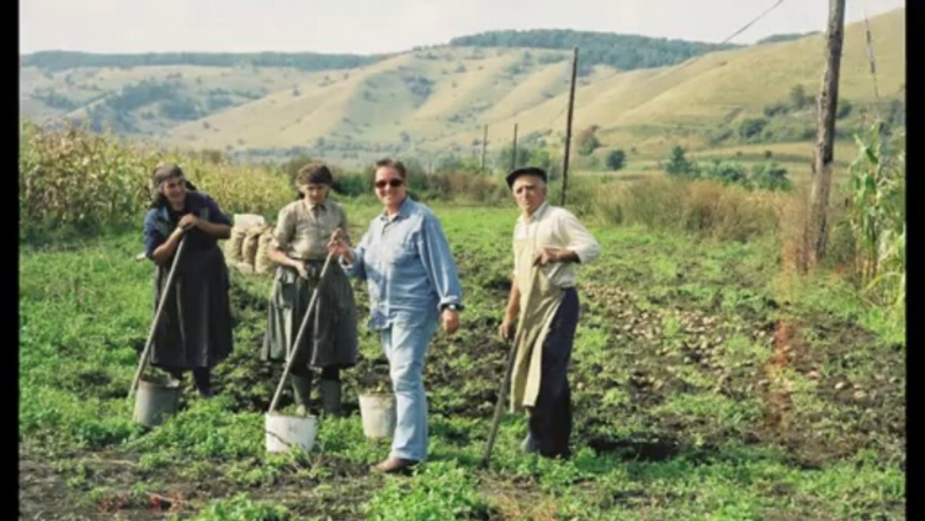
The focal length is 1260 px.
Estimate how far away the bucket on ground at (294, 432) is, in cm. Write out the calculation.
Edges: (264, 428), (317, 428)
Real size ~ 30.0 cm
Apparent size = 317 - 264 = 53 px
Depth = focal length * real size / apparent size = 1260 * 30.0 / 53 = 713.2 cm
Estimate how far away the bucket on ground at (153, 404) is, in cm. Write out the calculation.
Edges: (151, 376), (151, 426)
Real size ~ 31.8 cm
Apparent size = 426 - 376 = 50 px
Depth = focal length * real size / apparent size = 1260 * 31.8 / 50 = 801.4 cm
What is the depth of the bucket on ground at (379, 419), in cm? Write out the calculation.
Edges: (376, 393), (376, 440)
Real size ~ 28.2 cm
Apparent size = 440 - 393 = 47 px
Depth = focal length * real size / apparent size = 1260 * 28.2 / 47 = 756.0 cm
